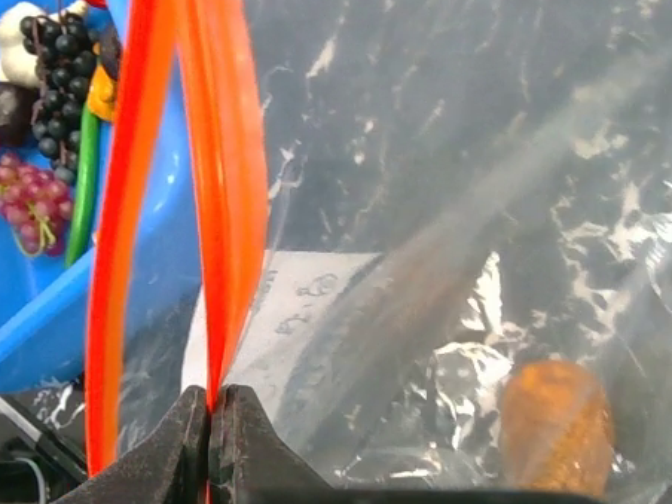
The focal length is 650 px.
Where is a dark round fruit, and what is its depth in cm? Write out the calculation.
Position in the image: (5, 104)
Edge pixels: (0, 142), (11, 84)
Size in pixels = sqrt((11 - 0)^2 + (142 - 84)^2) = 59 px
Actual size ≈ 5.4 cm
Depth = focal length * actual size / size in pixels = 650 * 5.4 / 59 = 59.5 cm
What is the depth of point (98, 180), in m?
0.557
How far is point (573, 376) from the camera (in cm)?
31.7
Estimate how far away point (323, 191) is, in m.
0.425
